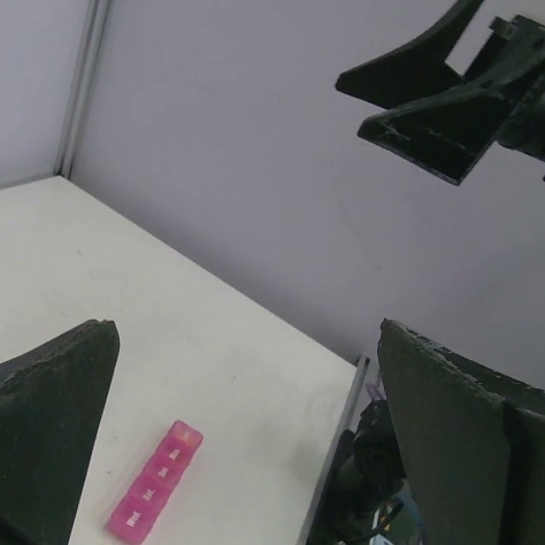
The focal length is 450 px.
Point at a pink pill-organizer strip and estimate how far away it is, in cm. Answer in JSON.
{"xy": [135, 515], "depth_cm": 43.2}
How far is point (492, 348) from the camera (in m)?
0.752
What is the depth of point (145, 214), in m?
0.915
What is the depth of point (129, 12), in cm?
77.6
